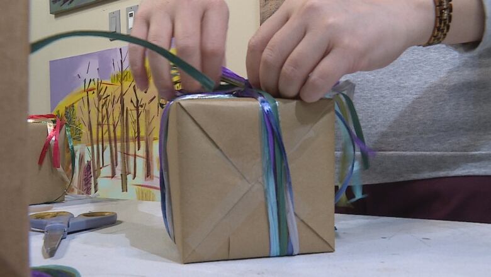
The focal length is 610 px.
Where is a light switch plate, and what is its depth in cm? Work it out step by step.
Pixel: (114, 21)
Endpoints: (112, 40), (115, 11)
Size in the image = √((115 − 112)² + (40 − 11)²) = 29 px
Actual size ≈ 11.0 cm
Depth = focal length × actual size ÷ size in the image = 610 × 11.0 ÷ 29 = 231.4 cm
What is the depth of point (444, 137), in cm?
142.5
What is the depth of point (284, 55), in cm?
104.2
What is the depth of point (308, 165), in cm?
102.3
